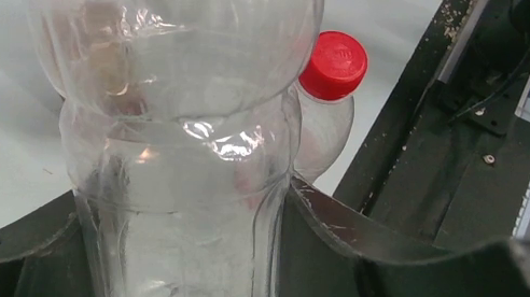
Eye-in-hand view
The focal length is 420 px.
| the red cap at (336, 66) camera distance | 19.9 cm |
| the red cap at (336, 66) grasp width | 2.5 cm |
